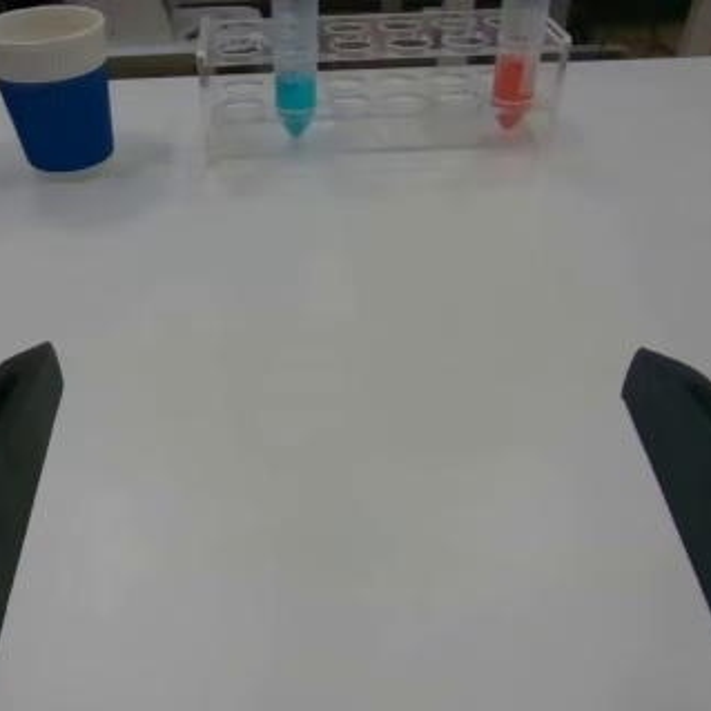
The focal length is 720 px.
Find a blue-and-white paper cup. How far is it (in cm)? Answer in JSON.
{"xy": [43, 43], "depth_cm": 41.3}
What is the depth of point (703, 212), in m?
0.434
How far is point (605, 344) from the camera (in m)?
0.347
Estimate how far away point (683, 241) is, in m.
0.412
